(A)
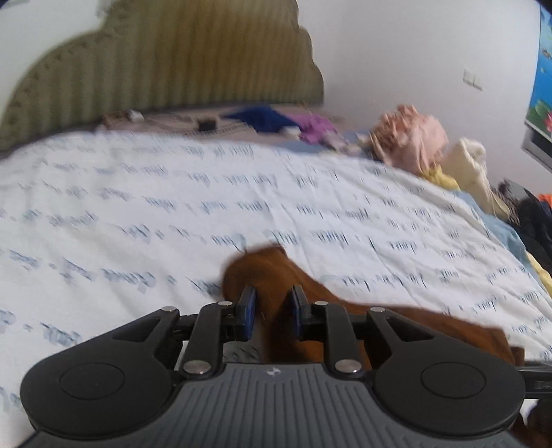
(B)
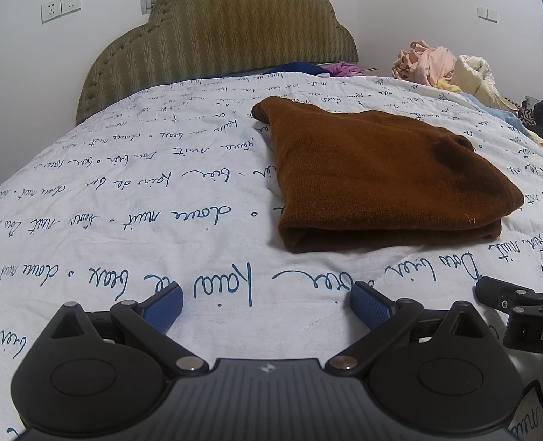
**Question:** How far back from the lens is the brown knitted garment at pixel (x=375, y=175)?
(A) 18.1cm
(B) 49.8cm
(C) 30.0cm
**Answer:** (A) 18.1cm

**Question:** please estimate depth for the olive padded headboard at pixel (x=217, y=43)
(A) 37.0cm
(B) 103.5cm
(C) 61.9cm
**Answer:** (B) 103.5cm

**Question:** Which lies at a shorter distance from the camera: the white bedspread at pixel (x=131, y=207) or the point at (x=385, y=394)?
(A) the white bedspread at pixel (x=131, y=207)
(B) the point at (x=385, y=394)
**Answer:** (B) the point at (x=385, y=394)

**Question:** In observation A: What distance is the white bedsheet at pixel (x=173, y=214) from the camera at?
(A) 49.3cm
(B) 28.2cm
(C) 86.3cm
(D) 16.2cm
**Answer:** (B) 28.2cm

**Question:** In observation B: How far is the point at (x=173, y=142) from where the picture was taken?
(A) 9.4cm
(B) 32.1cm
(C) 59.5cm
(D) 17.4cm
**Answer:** (B) 32.1cm

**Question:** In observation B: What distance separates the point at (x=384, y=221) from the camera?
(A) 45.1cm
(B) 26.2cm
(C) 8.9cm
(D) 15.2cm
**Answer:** (D) 15.2cm

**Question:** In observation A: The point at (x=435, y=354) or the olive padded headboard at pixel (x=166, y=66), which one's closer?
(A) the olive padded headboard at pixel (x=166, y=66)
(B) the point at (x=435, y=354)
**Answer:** (B) the point at (x=435, y=354)

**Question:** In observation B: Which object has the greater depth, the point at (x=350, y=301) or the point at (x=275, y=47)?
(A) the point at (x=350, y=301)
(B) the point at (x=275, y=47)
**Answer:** (B) the point at (x=275, y=47)

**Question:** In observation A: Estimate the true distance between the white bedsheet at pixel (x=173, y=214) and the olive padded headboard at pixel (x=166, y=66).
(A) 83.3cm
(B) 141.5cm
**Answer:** (A) 83.3cm

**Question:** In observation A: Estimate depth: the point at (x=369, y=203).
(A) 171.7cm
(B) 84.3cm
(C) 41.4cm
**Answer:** (C) 41.4cm

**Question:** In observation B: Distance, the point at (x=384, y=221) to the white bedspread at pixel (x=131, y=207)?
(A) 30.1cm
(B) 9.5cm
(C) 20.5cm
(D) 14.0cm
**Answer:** (C) 20.5cm

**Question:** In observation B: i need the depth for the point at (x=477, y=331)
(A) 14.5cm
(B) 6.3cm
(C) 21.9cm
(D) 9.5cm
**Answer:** (B) 6.3cm

